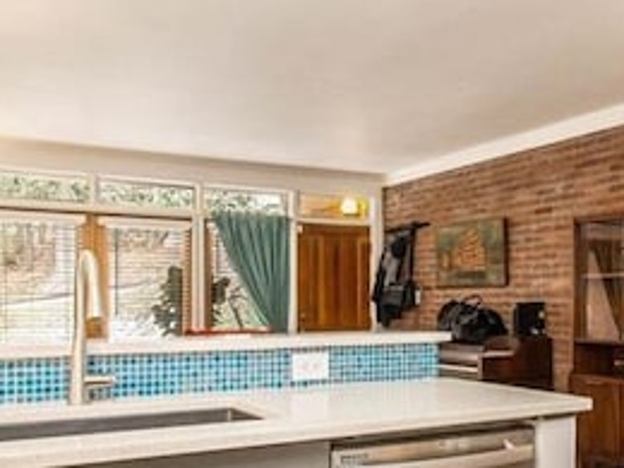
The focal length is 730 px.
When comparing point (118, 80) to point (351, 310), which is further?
point (351, 310)

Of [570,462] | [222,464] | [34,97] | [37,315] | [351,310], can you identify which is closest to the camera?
[222,464]

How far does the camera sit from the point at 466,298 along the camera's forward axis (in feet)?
20.7

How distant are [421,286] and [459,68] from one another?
3161mm

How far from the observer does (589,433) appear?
4.48m

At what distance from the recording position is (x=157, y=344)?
7.15 feet

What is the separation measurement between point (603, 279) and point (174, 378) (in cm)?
356

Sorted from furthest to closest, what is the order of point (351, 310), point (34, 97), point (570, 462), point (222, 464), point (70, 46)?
point (351, 310) → point (34, 97) → point (70, 46) → point (570, 462) → point (222, 464)

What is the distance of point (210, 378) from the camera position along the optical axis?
2.24 meters

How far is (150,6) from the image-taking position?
11.3 ft

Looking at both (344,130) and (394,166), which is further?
(394,166)

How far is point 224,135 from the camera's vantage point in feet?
19.7

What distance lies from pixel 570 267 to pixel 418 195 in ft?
7.25

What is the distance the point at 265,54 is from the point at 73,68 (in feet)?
3.81

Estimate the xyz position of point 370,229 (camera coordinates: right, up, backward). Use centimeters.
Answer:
(64, 3, -767)

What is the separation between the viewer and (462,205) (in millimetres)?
6504

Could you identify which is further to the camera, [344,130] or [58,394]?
[344,130]

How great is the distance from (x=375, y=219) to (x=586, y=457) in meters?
3.69

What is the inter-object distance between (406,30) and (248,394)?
7.01 feet

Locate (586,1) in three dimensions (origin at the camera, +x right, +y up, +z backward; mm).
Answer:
(1208, 1010, -3176)

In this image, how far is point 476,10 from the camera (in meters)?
3.34

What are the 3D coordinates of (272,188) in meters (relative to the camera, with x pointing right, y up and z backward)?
(-0.36, 0.43, -7.27)

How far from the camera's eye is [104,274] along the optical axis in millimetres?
6498
